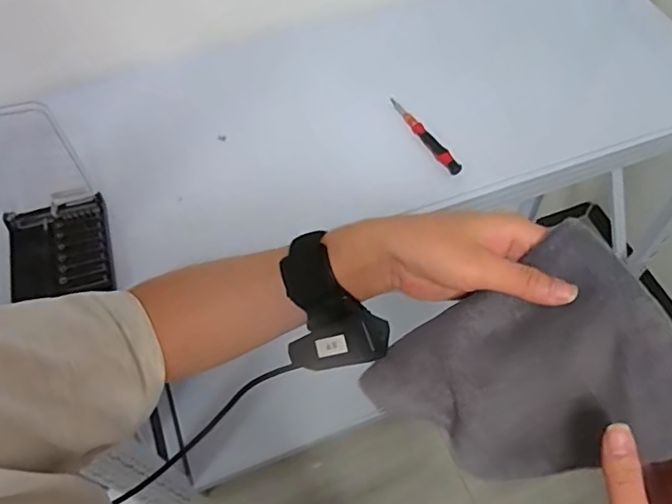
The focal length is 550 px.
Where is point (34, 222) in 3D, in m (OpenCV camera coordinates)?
(-0.372, -0.034, 0.729)

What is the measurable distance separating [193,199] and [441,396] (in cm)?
49.5

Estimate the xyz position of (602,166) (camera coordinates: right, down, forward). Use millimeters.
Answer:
(392, -125, 791)

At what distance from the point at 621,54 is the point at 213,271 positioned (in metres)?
0.992

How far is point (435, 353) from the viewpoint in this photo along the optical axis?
0.366 meters

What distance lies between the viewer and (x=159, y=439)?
130.9 cm

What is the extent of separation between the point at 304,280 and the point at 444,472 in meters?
1.119

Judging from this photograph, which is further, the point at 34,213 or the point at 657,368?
the point at 34,213

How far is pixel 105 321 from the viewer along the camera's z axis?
38.1 cm

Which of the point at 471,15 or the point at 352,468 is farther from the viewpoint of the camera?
the point at 352,468

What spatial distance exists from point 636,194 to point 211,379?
3.652 ft

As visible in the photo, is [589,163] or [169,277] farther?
[589,163]

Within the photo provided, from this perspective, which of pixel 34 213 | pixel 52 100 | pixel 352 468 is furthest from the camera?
pixel 352 468

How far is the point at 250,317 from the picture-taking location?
0.409m

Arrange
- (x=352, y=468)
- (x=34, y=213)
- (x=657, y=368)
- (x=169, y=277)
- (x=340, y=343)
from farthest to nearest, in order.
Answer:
(x=352, y=468), (x=34, y=213), (x=169, y=277), (x=340, y=343), (x=657, y=368)

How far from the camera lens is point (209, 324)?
0.409 metres

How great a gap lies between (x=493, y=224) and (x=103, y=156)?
0.615 meters

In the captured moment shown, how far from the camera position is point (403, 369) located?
38.1 centimetres

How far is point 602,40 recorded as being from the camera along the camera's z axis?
41.57 inches

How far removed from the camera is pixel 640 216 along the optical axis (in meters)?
1.279

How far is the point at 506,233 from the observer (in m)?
0.338

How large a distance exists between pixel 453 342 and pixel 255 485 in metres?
1.161

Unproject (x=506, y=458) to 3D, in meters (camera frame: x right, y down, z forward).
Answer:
(0.126, 0.153, 0.388)
